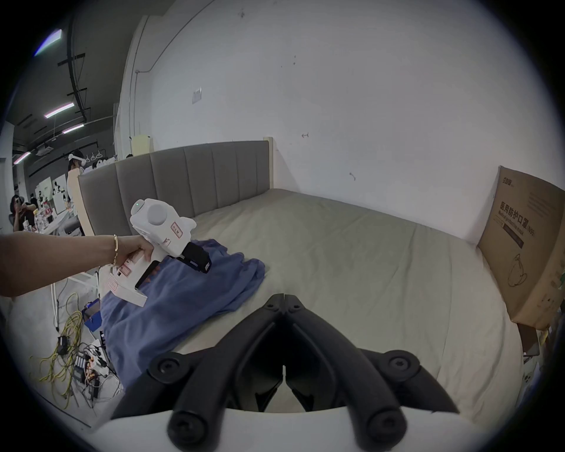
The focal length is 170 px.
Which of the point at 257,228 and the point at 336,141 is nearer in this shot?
the point at 257,228

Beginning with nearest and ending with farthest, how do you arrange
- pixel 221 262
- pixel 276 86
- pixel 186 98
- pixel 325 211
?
1. pixel 221 262
2. pixel 325 211
3. pixel 276 86
4. pixel 186 98

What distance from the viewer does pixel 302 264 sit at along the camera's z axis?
47.3 centimetres

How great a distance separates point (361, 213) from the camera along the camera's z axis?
83.0 cm

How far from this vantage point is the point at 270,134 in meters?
1.122

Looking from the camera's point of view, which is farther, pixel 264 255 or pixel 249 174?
pixel 249 174

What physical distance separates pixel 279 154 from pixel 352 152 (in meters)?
0.529

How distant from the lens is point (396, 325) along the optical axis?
0.884 ft

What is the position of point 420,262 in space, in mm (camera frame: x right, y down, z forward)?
(486, 128, 452)

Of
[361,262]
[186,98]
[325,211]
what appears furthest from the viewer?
[186,98]

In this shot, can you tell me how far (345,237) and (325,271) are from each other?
22.6 cm

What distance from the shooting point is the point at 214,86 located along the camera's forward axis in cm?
121.1

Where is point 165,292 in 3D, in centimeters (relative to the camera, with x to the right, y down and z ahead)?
(-28.6, 16.1, 32.6)

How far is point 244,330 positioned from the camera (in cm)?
7.0

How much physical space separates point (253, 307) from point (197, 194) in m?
0.641

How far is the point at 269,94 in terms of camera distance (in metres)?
0.980

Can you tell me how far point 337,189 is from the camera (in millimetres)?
1003

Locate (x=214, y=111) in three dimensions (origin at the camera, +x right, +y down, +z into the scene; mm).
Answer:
(-677, -1150, 1342)

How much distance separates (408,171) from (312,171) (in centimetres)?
59.5

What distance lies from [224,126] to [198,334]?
63.96 inches

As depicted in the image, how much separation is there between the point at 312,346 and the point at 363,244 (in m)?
0.578

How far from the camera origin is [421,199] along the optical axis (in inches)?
27.80

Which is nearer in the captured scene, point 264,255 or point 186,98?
point 264,255
